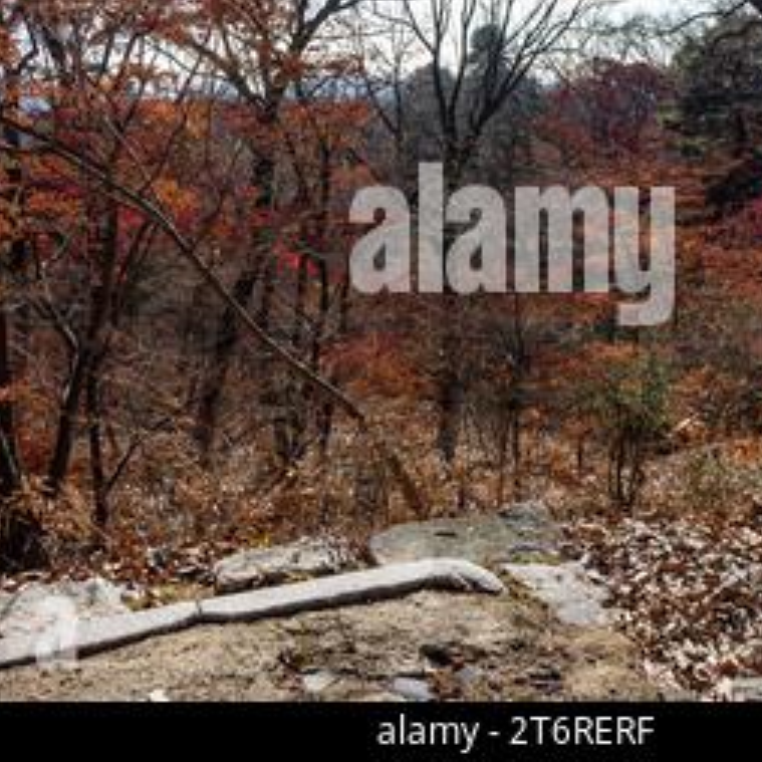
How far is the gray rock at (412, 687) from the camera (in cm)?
314.6
